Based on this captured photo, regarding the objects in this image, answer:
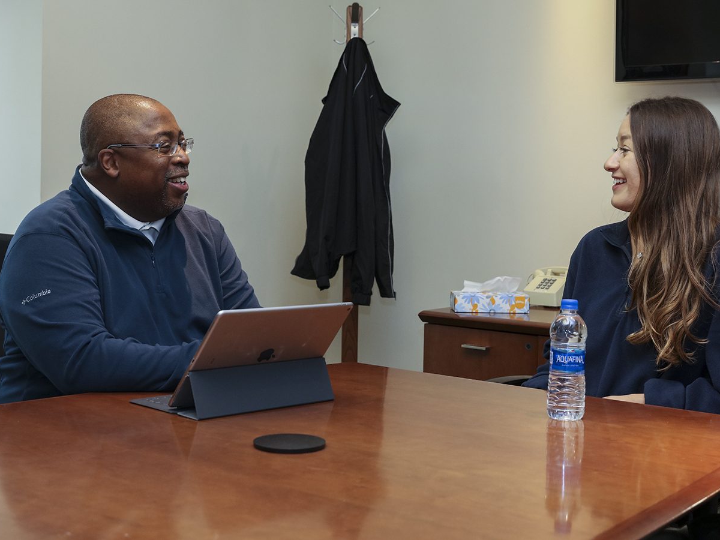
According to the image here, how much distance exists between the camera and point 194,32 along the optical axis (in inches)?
142

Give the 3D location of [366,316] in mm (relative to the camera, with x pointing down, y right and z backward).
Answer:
(256, 35, -4280)

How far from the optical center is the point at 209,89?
3685mm

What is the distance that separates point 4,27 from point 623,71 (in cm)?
245

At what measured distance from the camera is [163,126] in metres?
2.03

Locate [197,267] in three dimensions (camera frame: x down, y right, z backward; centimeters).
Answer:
(-1, -42, -201)

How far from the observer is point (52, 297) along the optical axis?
5.31 ft

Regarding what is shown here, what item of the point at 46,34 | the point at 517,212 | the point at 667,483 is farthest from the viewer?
the point at 517,212

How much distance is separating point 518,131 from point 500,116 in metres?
0.13

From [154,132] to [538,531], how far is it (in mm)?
1529

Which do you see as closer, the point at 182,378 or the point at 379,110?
the point at 182,378

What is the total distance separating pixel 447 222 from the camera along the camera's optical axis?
12.8ft

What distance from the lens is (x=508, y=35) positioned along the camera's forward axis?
12.0 feet

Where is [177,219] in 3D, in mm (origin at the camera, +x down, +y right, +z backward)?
(-133, -484, -2088)

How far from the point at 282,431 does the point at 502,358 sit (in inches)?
68.9

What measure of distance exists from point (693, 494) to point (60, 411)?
1.00 meters

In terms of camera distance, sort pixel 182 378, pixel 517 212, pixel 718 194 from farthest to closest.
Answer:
pixel 517 212
pixel 718 194
pixel 182 378

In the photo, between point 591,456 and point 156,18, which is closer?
point 591,456

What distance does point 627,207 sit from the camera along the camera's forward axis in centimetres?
190

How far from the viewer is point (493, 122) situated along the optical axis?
3.72 meters

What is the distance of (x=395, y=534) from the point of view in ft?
2.63

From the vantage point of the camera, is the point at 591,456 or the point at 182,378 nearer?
the point at 591,456

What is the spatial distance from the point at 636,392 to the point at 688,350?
16 cm
